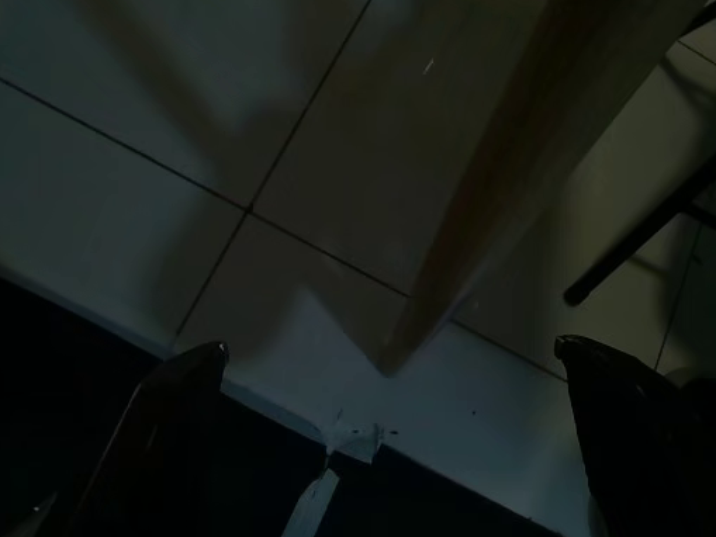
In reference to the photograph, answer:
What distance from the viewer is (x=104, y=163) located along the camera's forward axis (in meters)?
0.676

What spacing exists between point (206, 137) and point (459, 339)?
15.89 inches

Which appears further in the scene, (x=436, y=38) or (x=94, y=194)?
(x=436, y=38)

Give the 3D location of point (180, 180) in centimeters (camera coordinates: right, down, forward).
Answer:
(-21.6, -10.7, 68.7)

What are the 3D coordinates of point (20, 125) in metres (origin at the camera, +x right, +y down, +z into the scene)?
(-0.407, -0.172, 0.670)

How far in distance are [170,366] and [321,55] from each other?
29.45 inches

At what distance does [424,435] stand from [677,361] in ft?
1.193

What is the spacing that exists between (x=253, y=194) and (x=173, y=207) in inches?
3.82

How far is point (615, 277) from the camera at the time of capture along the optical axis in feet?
2.550

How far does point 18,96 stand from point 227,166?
268mm

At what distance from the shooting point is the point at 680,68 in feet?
2.936

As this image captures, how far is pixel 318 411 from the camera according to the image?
65.0cm

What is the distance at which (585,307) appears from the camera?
754 millimetres

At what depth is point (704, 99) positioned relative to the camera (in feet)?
2.920

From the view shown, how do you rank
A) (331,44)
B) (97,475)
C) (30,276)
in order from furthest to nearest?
1. (331,44)
2. (30,276)
3. (97,475)

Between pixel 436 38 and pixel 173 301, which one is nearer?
pixel 173 301

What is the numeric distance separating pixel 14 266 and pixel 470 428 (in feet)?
1.815

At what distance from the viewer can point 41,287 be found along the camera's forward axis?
2.054 feet

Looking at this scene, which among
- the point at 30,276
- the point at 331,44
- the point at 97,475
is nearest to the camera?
the point at 97,475

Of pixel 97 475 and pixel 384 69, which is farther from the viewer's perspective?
pixel 384 69

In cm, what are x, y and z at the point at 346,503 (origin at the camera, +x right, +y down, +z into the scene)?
(-1.3, 26.0, 63.2)

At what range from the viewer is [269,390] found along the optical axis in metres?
0.645

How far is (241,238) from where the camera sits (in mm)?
683
